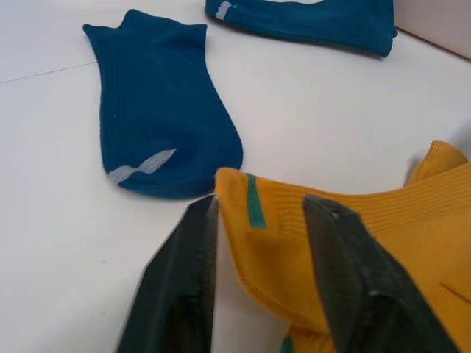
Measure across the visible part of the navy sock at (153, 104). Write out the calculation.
Actual size ≈ 7.6 cm
Edge pixels: (100, 112), (217, 95)
Size in pixels = √((217 − 100)² + (112 − 95)²) = 118 px
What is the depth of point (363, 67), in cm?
27.0
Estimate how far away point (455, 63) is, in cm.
30.1
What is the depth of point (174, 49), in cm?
23.7
